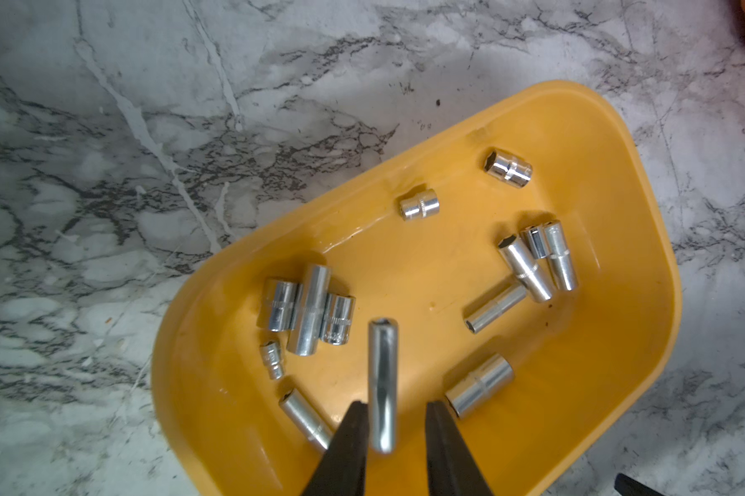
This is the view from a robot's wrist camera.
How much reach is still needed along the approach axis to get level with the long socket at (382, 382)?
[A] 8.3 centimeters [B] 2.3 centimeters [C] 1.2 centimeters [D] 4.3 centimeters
[C] 1.2 centimeters
